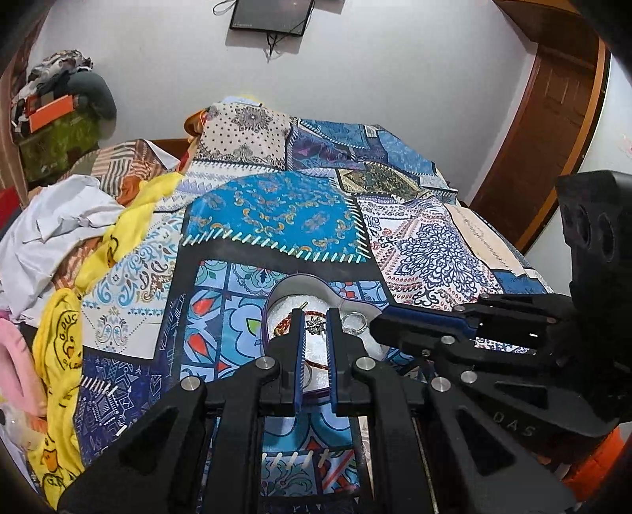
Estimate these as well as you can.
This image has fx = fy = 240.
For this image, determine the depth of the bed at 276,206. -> 0.31 m or so.
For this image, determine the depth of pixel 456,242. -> 0.28 m or so.
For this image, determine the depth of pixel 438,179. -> 0.72 m or so.
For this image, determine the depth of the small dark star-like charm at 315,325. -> 0.18 m or so.
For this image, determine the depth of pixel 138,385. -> 0.14 m or so.
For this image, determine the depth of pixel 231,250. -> 0.23 m or so.
